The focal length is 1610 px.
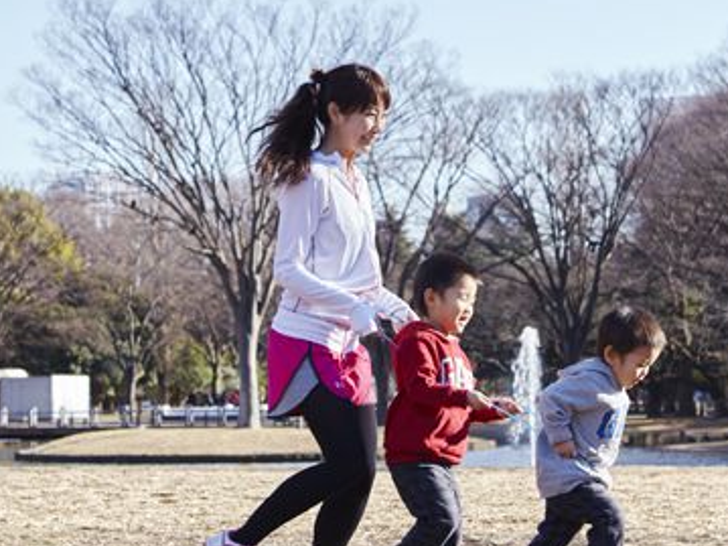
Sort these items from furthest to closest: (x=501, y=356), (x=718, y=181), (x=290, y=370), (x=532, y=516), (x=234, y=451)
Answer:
(x=501, y=356) → (x=718, y=181) → (x=234, y=451) → (x=532, y=516) → (x=290, y=370)

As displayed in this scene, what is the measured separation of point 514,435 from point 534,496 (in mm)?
23458

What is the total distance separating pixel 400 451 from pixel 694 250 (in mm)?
35427

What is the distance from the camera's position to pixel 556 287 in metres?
40.2

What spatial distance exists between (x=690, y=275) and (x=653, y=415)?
13.6 metres

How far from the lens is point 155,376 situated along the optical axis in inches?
2169

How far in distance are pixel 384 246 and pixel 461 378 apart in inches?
1299

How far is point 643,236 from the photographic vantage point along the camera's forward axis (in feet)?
135

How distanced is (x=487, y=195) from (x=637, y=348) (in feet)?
111

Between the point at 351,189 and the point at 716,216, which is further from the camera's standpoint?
the point at 716,216

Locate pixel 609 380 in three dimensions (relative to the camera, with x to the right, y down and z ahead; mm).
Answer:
(687, 301, 4474)

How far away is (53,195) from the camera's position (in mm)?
46687

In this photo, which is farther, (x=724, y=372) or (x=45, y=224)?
(x=45, y=224)

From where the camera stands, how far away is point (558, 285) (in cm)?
4049

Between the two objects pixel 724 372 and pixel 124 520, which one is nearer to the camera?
pixel 124 520

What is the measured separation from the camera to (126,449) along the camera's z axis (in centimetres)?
2569

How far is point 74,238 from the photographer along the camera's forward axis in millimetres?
49046

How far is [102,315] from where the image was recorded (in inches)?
1902

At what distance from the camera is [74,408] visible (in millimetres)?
46952

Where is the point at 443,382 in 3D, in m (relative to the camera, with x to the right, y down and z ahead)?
(0.21, 0.29, 4.28)

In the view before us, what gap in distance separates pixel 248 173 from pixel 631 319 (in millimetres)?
24750

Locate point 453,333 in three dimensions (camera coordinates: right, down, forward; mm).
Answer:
(249, 170, 4474)

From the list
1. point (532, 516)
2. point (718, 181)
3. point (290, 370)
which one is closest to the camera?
point (290, 370)
